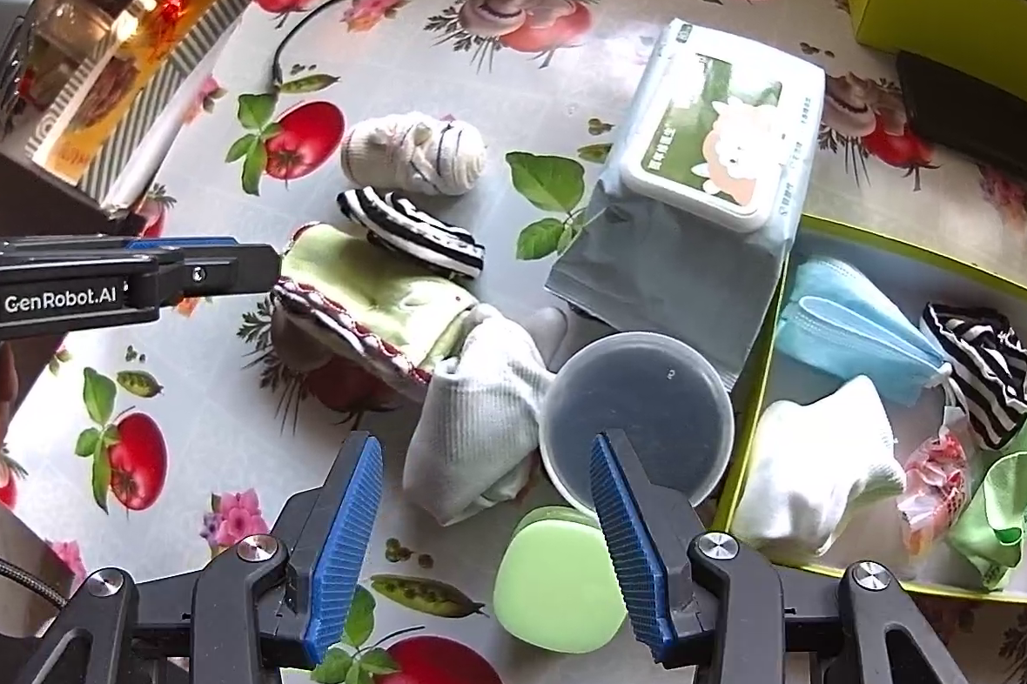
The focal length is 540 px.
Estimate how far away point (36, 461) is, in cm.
29.7
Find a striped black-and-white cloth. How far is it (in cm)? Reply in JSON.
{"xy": [393, 222], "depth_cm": 24.6}
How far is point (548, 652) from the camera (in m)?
0.208
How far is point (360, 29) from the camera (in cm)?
38.1
